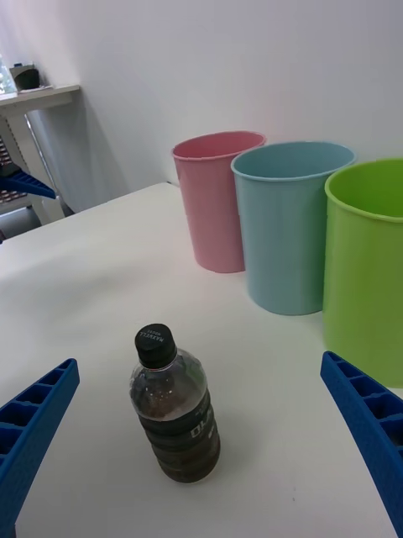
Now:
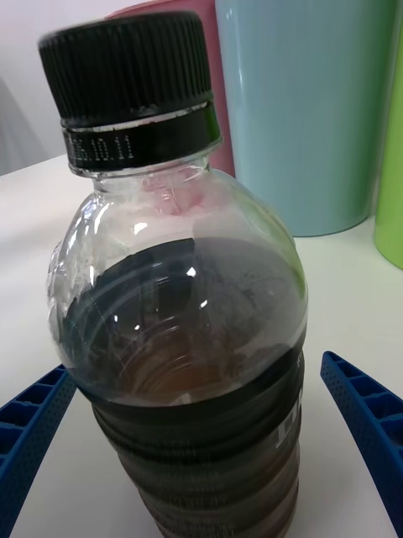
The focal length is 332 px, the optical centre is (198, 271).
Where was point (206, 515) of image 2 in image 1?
[170, 454]
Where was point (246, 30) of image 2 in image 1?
[247, 202]
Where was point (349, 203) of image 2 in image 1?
[313, 299]
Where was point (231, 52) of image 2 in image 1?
[240, 206]
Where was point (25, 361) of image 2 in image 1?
[106, 372]
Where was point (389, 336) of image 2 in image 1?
[298, 396]
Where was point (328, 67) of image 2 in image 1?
[293, 230]
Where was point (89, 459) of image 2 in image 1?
[134, 429]
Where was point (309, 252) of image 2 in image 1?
[280, 328]
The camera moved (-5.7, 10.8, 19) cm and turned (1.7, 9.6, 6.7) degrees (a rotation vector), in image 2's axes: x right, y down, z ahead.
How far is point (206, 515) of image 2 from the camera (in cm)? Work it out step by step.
In image 1: (170, 454)
Lens distortion: too large to triangulate
Depth ≈ 9.9 cm
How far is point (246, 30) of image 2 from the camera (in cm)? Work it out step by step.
In image 1: (247, 202)
Lens distortion: too large to triangulate
Depth ≈ 25.6 cm
